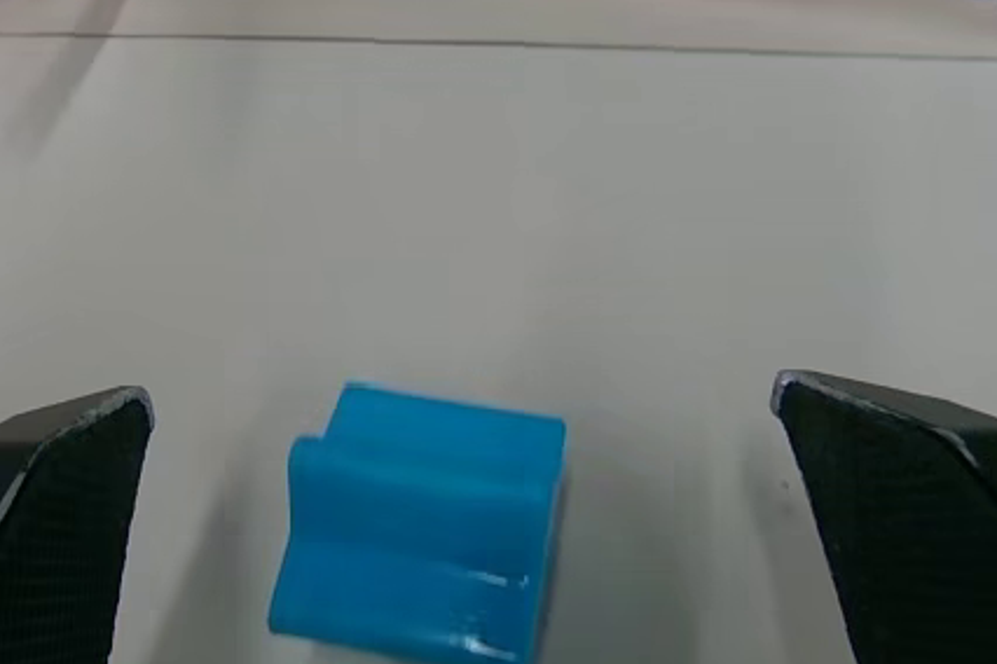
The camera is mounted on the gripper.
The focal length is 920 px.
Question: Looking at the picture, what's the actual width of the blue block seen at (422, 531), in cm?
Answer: My estimate is 3.1 cm.

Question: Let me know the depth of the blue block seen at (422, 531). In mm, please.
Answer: About 105 mm from the camera.

